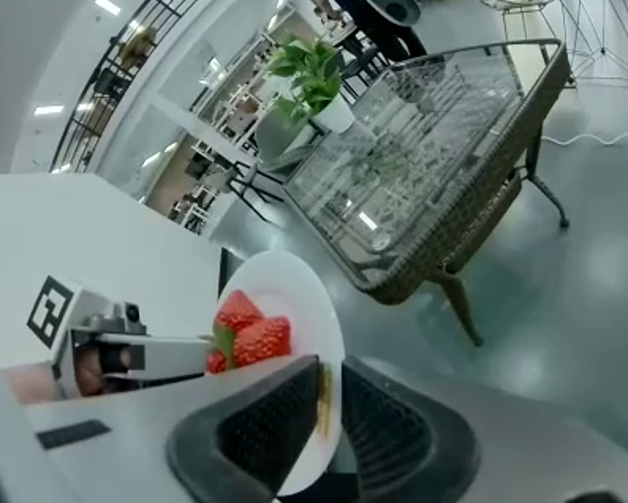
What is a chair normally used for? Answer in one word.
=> Sitting
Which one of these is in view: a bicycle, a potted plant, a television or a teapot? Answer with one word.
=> Plant
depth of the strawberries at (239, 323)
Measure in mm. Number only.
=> 141
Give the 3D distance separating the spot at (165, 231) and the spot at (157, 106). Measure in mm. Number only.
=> 2743
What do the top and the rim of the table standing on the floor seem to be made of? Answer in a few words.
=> Glass top, woven wicker rim
